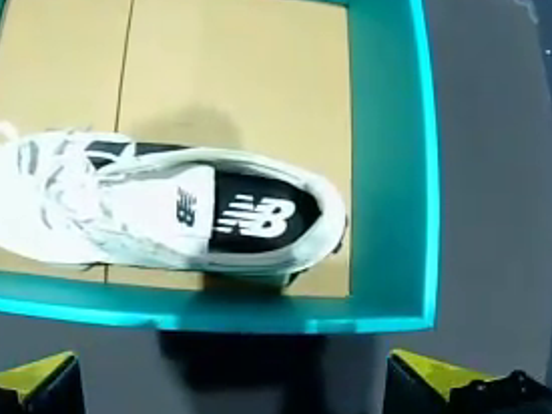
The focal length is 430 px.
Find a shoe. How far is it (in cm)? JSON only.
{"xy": [165, 210], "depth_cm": 26.2}
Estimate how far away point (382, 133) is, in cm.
30.7
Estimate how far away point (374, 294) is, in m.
0.308
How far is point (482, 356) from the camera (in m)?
0.371
